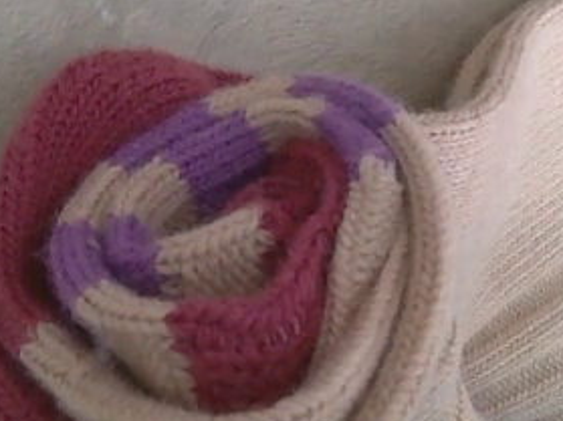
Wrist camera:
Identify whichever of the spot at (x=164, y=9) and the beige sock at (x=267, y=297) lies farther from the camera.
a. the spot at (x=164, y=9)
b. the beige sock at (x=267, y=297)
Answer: a
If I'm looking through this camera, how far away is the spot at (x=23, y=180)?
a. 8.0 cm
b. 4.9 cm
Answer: a
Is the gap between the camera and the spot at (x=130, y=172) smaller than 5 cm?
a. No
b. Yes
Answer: a
